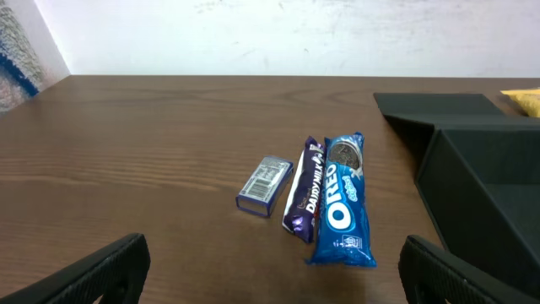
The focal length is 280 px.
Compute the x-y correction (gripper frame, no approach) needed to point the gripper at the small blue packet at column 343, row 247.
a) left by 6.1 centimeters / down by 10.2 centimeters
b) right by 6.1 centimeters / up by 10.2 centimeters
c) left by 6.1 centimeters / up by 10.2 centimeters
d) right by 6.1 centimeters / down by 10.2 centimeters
d)
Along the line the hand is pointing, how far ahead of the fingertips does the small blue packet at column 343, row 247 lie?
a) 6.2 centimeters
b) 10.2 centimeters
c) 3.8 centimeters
b)
